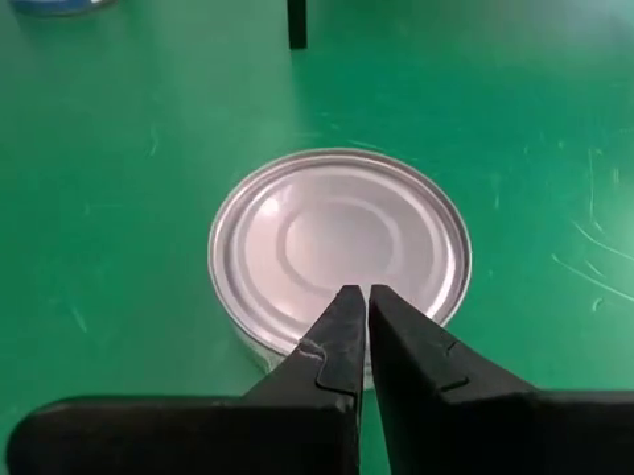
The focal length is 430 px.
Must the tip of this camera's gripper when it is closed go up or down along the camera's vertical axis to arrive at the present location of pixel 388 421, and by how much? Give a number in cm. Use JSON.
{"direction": "down", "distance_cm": 1.8}

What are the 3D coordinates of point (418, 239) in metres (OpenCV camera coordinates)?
(0.036, 0.001, 0.150)

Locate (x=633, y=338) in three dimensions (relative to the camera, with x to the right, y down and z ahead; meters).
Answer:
(0.122, 0.039, 0.160)

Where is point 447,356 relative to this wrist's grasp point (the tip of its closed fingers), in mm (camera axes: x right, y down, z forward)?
(6, 1, -42)

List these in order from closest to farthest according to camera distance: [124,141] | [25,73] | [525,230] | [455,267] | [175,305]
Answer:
[455,267] → [175,305] → [525,230] → [124,141] → [25,73]

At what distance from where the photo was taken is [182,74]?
26.0 cm

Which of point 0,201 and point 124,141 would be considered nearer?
point 0,201

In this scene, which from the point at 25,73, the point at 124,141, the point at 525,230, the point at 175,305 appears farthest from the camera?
the point at 25,73

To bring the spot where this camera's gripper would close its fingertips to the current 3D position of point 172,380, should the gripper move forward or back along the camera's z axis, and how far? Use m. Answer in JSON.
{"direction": "forward", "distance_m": 0.044}

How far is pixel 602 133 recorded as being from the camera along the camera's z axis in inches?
9.02

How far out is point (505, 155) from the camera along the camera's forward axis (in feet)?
0.72

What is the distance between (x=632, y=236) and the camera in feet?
0.62

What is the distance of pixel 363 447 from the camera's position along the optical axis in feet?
0.45

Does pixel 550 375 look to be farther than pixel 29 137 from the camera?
No

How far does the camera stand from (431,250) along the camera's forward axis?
0.486 ft

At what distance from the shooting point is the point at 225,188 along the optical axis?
0.21m

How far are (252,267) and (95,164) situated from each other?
0.396 feet

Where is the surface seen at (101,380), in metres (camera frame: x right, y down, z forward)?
(-0.075, 0.050, 0.153)

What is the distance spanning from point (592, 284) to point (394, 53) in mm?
183

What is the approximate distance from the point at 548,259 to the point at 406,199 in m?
0.08

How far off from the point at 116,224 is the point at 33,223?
1.46 inches

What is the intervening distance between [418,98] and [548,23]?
0.458 ft

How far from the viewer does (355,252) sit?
151 mm

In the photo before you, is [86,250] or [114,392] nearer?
[114,392]

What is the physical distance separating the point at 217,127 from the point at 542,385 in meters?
0.19

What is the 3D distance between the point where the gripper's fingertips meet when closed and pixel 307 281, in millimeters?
41

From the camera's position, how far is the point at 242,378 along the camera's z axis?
0.15m
